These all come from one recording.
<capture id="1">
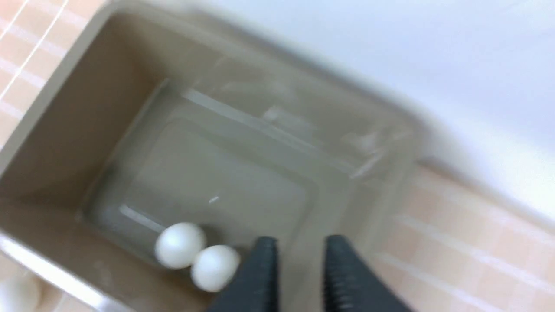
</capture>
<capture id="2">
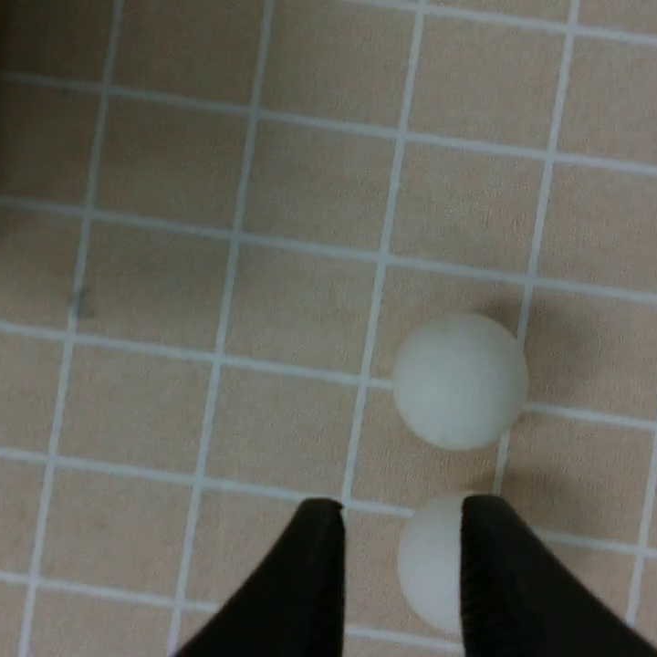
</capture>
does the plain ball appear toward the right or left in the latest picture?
right
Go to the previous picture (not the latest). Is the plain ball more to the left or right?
left
